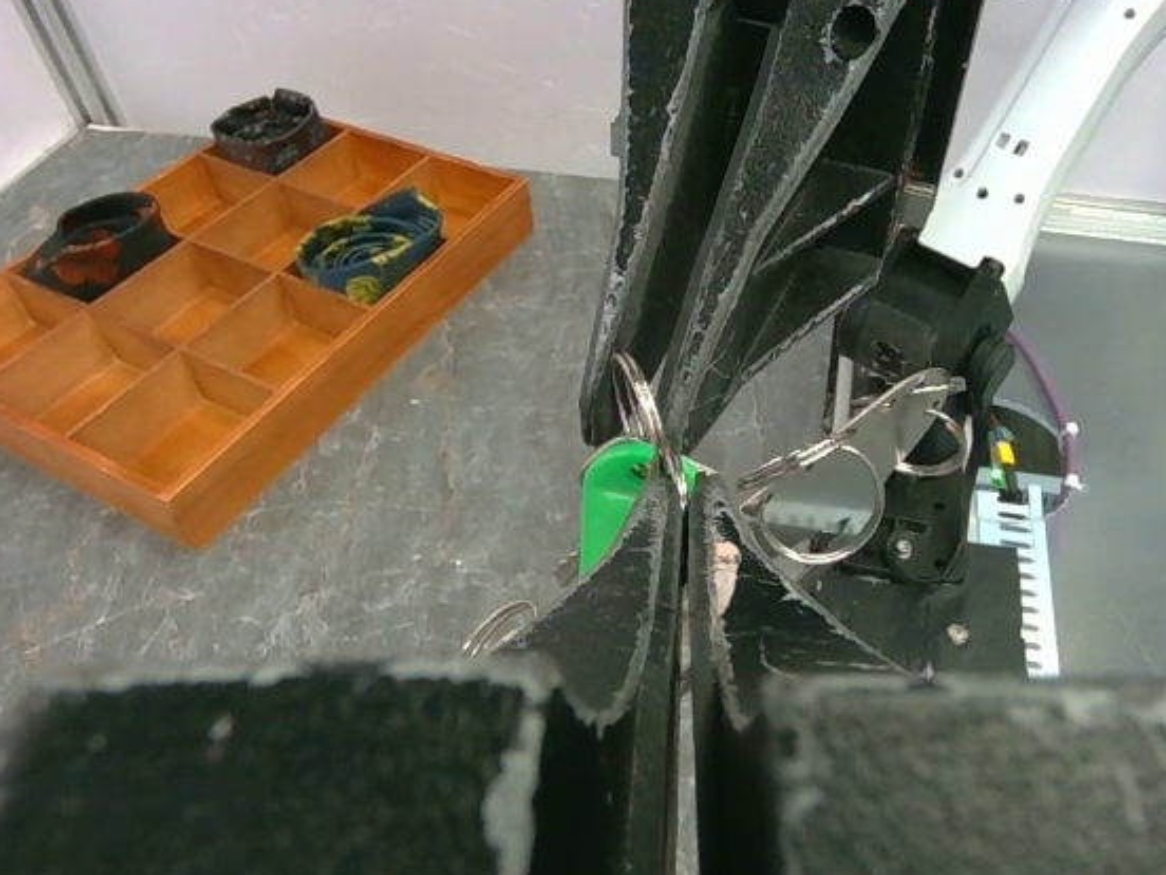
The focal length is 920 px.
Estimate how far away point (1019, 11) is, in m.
0.67
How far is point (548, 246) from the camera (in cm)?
71.7
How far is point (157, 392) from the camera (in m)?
0.56
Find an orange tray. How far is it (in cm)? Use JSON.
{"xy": [159, 389], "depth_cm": 55.8}
